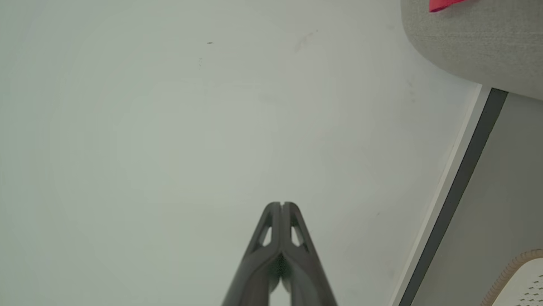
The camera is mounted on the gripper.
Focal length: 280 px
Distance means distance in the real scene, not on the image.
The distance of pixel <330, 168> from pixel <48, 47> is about 0.562 m.
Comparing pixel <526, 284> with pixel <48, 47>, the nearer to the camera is pixel <526, 284>.
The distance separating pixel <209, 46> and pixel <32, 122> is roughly 0.376 m.
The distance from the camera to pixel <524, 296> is 0.326 m.
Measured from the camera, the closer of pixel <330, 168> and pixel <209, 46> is pixel <209, 46>.
